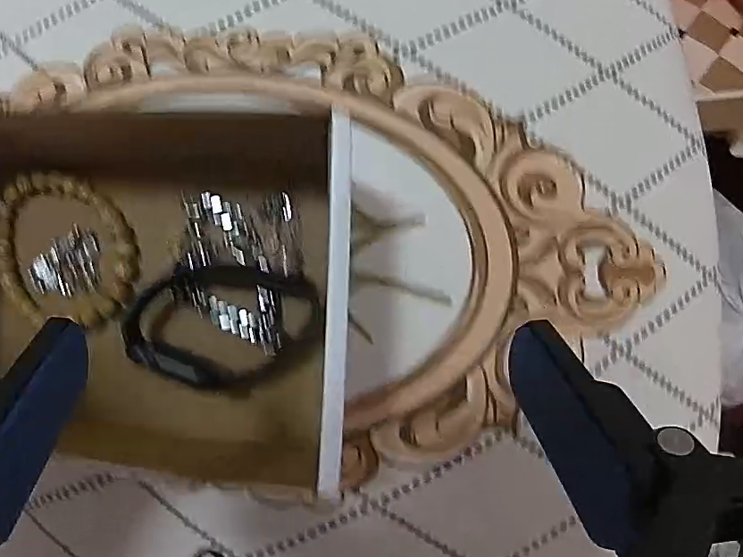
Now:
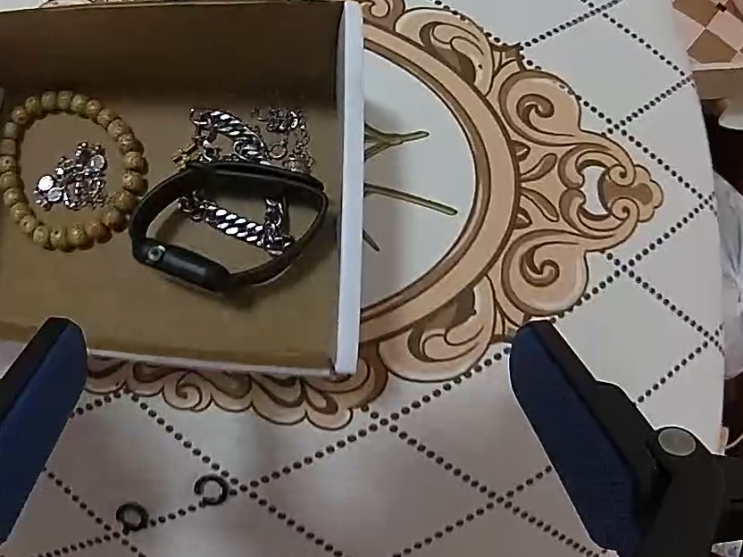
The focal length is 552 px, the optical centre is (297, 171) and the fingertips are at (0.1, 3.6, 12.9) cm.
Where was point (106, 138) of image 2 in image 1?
[98, 223]
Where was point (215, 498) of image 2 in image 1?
out of view
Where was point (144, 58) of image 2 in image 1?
[135, 145]
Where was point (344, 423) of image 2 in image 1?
[335, 504]
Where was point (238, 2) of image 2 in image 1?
[226, 102]
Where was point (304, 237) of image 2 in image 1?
[297, 332]
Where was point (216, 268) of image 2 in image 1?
[206, 366]
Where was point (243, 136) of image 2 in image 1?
[235, 229]
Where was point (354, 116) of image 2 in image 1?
[341, 224]
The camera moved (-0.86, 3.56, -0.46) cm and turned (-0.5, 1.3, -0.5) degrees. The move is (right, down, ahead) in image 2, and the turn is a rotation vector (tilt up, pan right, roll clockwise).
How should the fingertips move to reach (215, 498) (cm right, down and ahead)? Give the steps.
In image 1: out of view, so can't triangulate
Depth ≈ 19.5 cm
Right of the camera ≈ -3.3 cm
Down from the camera ≈ 13.3 cm
Offset = (right, down, depth) - fingertips = (-3.3, 13.3, 19.5) - (0.1, 3.6, 12.9) = (-3.4, 9.7, 6.6) cm
Between the fingers? no
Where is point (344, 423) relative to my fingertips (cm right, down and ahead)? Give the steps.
In image 1: (335, 504)
Lens distortion: too large to triangulate
Depth ≈ 20.3 cm
Right of the camera ≈ 1.9 cm
Down from the camera ≈ 10.0 cm
Offset = (right, down, depth) - fingertips = (1.9, 10.0, 20.3) - (0.1, 3.6, 12.9) = (1.8, 6.4, 7.4) cm
Between the fingers? no
